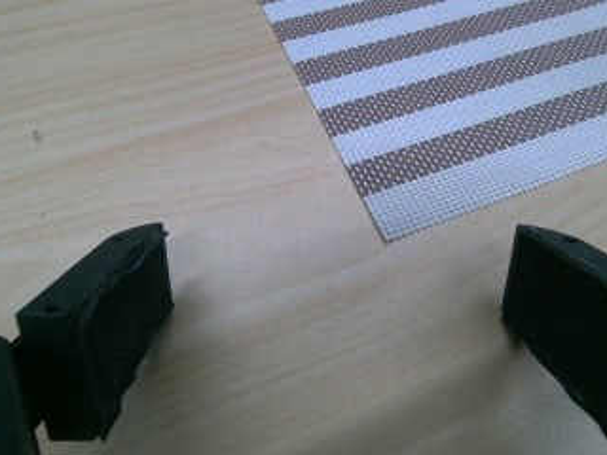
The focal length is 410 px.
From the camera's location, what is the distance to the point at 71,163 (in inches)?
4.81

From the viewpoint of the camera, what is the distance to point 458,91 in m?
0.135

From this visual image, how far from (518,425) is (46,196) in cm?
13.5

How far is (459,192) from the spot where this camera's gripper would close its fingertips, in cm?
3.9

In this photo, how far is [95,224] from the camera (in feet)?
0.371

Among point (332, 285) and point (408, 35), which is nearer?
point (332, 285)

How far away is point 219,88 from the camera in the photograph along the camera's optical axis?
5.36 inches

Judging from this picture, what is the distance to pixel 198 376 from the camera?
0.095 m

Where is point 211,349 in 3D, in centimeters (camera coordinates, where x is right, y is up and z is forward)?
(-2.2, -2.9, 9.8)

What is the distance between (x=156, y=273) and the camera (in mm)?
85

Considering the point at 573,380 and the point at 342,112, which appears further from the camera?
the point at 342,112

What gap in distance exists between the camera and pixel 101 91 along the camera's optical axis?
13.5 centimetres

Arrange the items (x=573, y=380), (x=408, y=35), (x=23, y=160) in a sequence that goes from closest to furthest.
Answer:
(x=573, y=380)
(x=23, y=160)
(x=408, y=35)

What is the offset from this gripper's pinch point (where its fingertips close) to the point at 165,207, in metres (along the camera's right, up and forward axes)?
(-0.048, 0.013, 0.002)

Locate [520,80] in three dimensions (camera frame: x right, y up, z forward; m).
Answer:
(0.073, 0.049, 0.138)

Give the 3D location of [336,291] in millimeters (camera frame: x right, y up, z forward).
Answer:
(8, -16, 104)

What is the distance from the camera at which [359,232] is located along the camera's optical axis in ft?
0.367

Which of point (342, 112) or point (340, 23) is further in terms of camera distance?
point (340, 23)

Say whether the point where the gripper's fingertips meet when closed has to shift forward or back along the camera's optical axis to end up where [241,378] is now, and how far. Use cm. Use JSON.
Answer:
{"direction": "back", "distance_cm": 1.9}

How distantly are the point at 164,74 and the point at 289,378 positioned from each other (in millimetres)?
107

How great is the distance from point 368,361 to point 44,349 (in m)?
0.066

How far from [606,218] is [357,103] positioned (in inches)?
3.11

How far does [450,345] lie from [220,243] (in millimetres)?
63

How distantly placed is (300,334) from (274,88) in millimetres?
81

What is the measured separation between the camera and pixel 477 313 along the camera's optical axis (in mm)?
102

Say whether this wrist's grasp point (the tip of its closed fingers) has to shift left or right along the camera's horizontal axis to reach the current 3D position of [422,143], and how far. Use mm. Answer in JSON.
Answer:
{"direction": "right", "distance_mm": 26}

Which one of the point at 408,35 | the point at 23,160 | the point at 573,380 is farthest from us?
the point at 408,35
